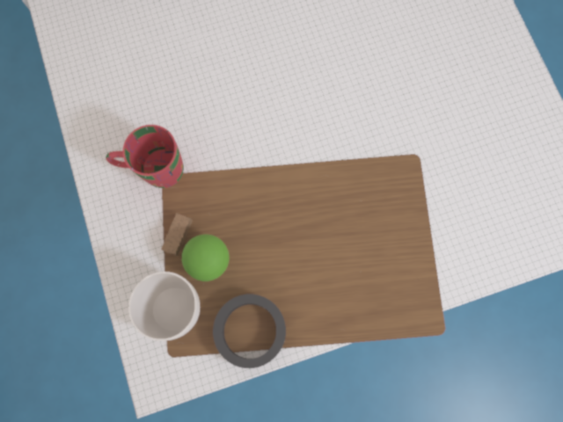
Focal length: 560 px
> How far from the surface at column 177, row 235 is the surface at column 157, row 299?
9.7 cm
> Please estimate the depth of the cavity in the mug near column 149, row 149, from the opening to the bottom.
8.3 cm
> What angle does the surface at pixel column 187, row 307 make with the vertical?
90 degrees
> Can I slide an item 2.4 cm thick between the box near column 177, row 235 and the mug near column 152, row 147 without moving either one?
Yes
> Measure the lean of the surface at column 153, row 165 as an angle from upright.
90 degrees
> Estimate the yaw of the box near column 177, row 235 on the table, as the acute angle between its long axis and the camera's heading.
24 degrees
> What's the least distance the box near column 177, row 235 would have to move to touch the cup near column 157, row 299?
3.9 cm
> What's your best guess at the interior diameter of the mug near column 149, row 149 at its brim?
7.1 cm
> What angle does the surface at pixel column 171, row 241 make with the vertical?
90 degrees
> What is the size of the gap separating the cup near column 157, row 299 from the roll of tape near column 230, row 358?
2.4 cm
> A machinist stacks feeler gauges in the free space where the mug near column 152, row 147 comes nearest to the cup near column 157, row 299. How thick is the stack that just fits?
13.5 cm
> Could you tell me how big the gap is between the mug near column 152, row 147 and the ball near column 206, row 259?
9.4 cm
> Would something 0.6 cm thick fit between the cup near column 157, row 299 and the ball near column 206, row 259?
Yes
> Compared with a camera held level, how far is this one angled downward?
77 degrees
